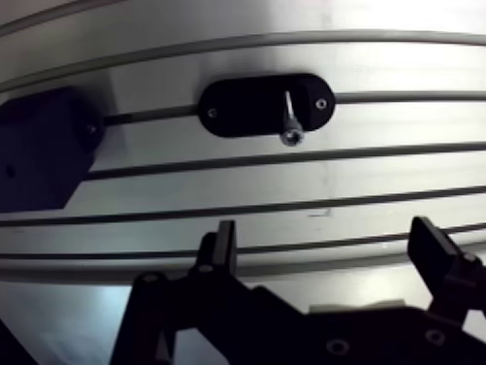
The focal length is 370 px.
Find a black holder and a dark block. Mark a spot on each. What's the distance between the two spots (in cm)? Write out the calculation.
Black holder: at (237, 105), depth ~ 27.1 cm
Dark block: at (38, 136), depth ~ 22.4 cm
Offset across the image ~ 13.9 cm
Depth offset = 27.1 - 22.4 = 4.7 cm
Straight-line distance = sqrt(offset across the image**2 + depth offset**2) = sqrt(13.9**2 + 4.7**2) = 14.7 cm
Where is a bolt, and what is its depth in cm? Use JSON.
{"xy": [289, 121], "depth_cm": 24.4}
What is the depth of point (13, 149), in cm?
22.4
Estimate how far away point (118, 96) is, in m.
0.28
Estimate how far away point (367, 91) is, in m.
0.28
